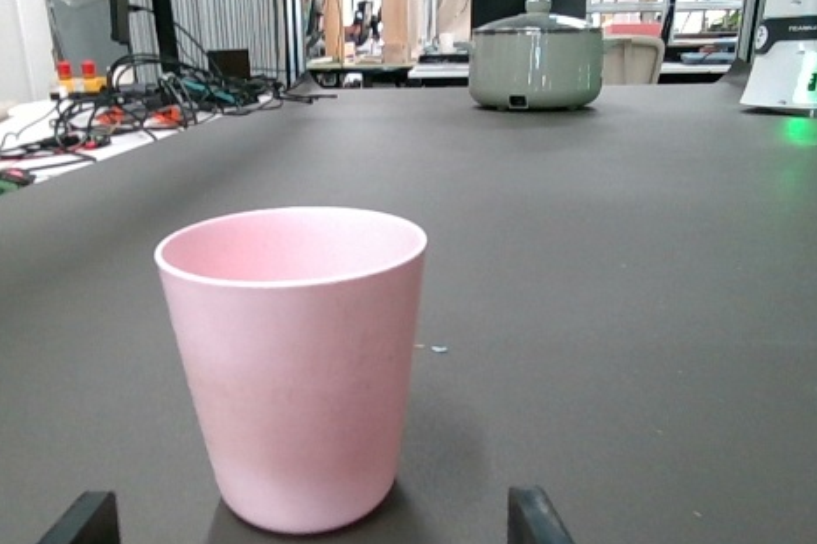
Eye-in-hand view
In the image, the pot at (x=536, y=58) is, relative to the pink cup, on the right.
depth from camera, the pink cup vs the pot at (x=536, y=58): closer
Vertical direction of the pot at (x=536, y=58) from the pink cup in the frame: up
